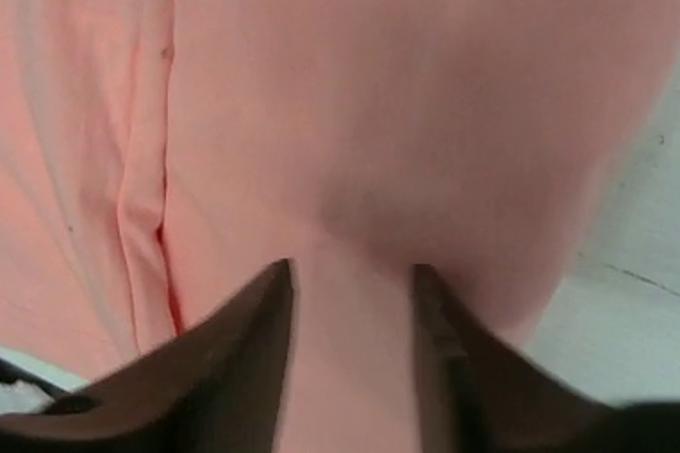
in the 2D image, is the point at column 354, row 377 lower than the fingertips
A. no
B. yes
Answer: B
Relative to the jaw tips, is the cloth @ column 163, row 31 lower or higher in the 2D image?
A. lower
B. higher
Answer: B
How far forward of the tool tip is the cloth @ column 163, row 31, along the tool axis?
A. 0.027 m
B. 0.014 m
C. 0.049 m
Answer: C
